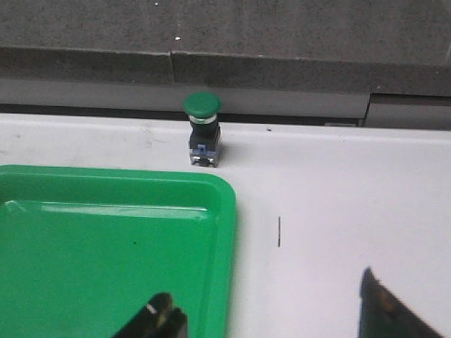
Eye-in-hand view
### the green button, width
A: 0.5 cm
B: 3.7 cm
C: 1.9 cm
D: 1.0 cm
B

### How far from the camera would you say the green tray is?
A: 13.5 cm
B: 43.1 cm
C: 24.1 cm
B

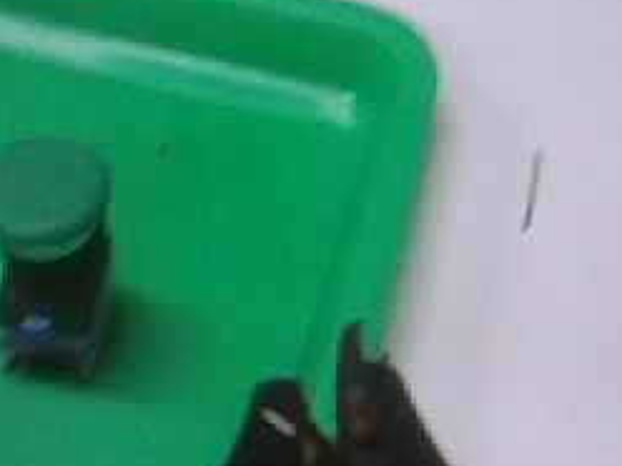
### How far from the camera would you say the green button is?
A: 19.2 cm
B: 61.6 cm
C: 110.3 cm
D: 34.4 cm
D

